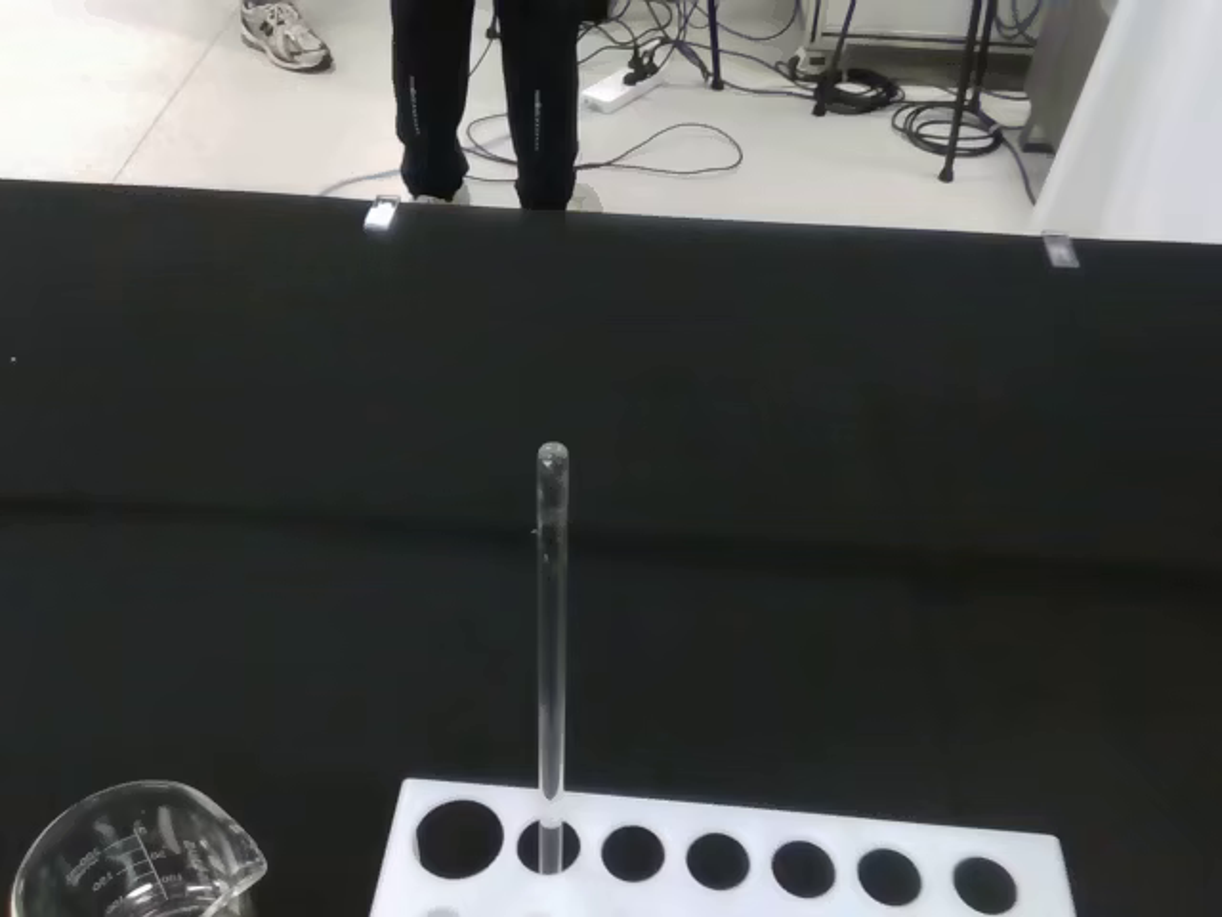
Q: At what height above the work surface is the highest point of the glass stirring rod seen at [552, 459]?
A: 24.3 centimeters
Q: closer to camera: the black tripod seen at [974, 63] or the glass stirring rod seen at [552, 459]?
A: the glass stirring rod
